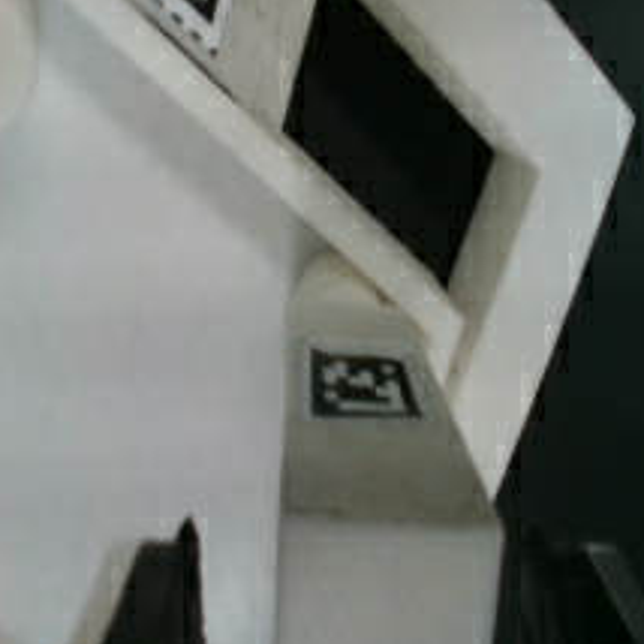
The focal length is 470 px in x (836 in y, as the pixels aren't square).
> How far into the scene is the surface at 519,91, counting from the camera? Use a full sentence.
The surface at 519,91 is at a depth of 12 cm.
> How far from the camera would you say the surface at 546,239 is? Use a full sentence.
Seen from the camera, the surface at 546,239 lies at a depth of 13 cm.
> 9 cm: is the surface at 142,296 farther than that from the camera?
yes
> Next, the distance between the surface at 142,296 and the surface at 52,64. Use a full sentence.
The distance of the surface at 142,296 from the surface at 52,64 is about 4 cm.
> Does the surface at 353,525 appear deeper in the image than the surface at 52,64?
no
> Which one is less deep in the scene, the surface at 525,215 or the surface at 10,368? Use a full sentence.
Of the surface at 525,215 and the surface at 10,368, the lower depth value goes to the surface at 525,215.
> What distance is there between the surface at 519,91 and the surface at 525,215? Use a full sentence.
The distance separating the surface at 519,91 and the surface at 525,215 is roughly 2 cm.
